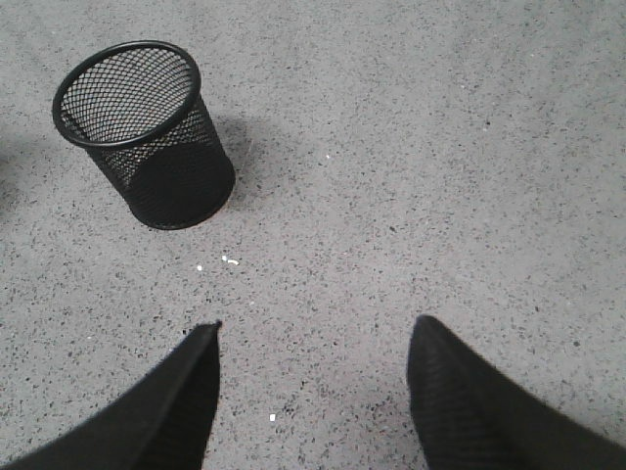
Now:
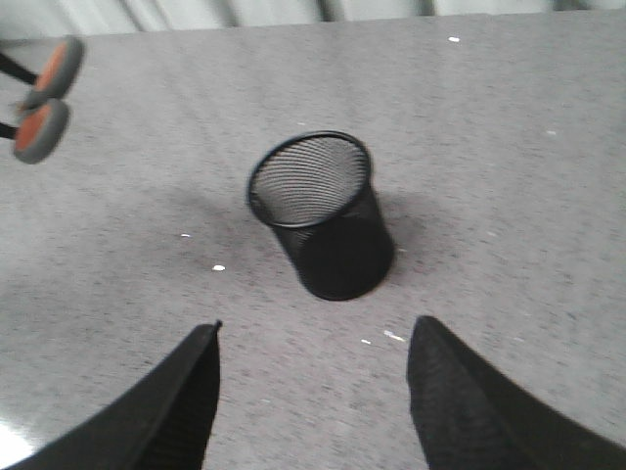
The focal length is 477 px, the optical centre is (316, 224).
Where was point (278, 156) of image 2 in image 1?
[93, 68]
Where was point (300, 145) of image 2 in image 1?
[120, 56]
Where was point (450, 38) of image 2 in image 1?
out of view
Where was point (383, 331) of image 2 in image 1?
[221, 256]
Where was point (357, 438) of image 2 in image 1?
hidden
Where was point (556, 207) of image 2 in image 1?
[387, 130]
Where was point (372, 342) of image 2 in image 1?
[208, 268]
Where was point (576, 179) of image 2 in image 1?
[406, 104]
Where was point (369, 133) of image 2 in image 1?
[209, 52]
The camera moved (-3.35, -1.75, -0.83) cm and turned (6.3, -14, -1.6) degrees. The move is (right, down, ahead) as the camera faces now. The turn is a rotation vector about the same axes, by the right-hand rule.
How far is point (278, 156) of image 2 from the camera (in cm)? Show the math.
In image 1: (93, 68)
Lens distortion: small
With the camera's turn undone = (93, 68) rotated by (-6.3, 14, 1.6) degrees = (230, 130)
Disparity in x = 230 - 278 = -48 px
Pixels from centre = 230 - 316 = -86 px
Depth = (focal length * move right - pixels from centre * move ahead) / disparity = (477 * (-3.35) - (-86) * (-0.83)) / (-48) = (-1597.95 - 71.38) / (-48) = -1669.33 / (-48) = 34.8 cm
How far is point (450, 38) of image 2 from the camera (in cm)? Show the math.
In image 1: out of view, so can't triangulate
Depth ~ 53.4 cm
